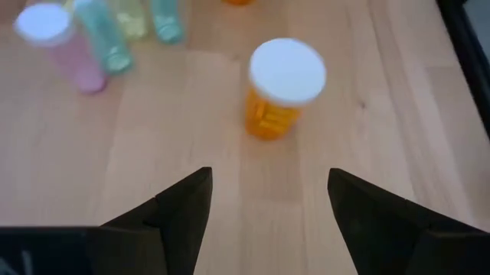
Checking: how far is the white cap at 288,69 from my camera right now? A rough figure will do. The white cap at 288,69 appears at a camera distance of 15 cm.
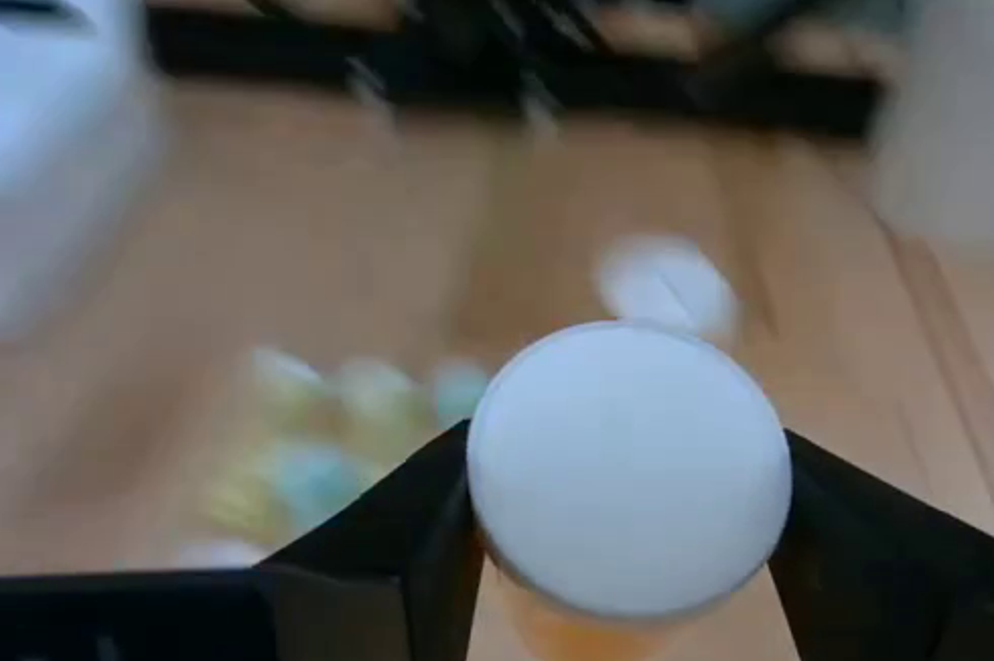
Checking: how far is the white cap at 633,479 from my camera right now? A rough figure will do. The white cap at 633,479 appears at a camera distance of 9 cm.
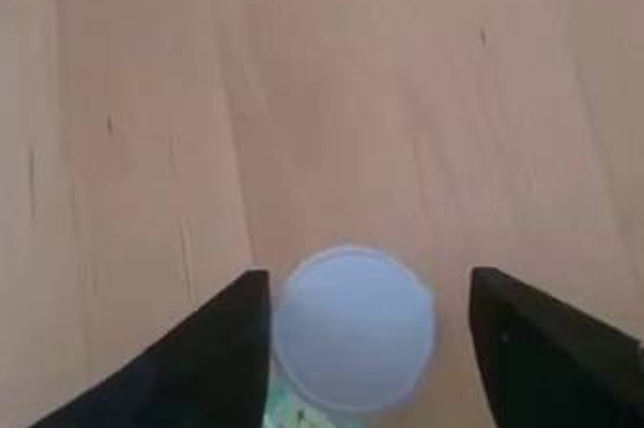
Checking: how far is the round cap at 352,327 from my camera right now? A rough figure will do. The round cap at 352,327 appears at a camera distance of 9 cm.
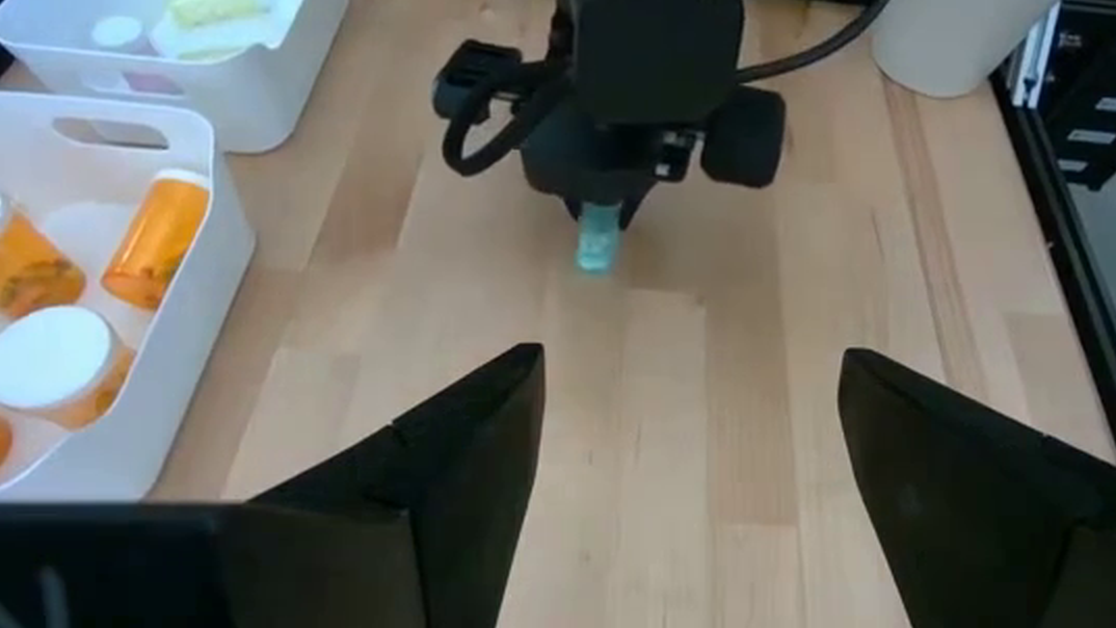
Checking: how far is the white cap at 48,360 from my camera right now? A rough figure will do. The white cap at 48,360 appears at a camera distance of 28 cm.
